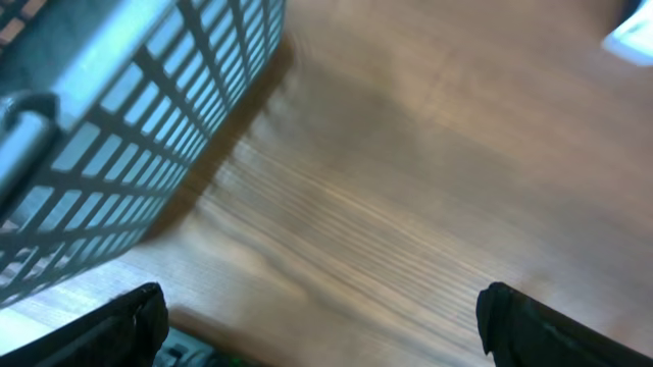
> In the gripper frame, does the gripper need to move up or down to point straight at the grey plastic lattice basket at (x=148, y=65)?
Up.
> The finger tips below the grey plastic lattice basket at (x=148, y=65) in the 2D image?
Yes.
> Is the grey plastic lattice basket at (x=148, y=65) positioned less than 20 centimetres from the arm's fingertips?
Yes.
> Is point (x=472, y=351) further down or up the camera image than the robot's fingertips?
Down.
